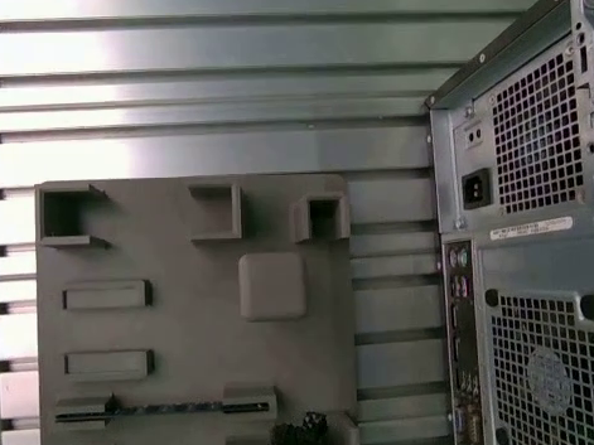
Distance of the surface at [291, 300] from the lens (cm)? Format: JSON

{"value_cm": 21.0}

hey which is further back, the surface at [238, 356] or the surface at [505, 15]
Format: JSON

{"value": "surface at [505, 15]"}

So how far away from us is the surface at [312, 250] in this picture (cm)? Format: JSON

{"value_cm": 35.5}

